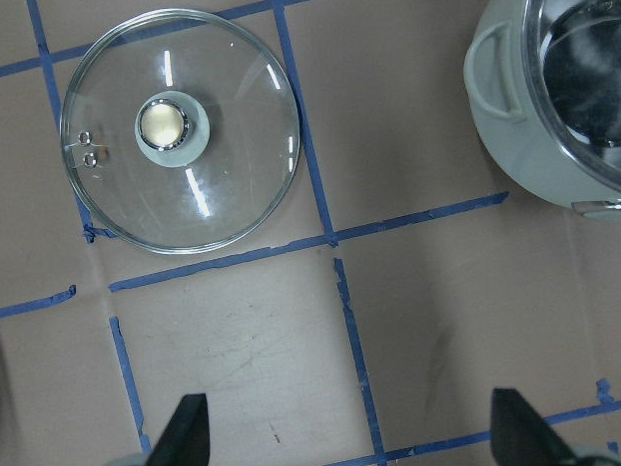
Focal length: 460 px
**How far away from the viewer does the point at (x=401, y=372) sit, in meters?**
0.478

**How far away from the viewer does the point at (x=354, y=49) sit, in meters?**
0.458

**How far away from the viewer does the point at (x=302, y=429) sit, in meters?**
0.484

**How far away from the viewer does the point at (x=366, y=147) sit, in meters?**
0.464

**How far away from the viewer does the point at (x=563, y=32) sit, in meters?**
0.412

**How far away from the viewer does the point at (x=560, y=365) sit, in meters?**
0.473

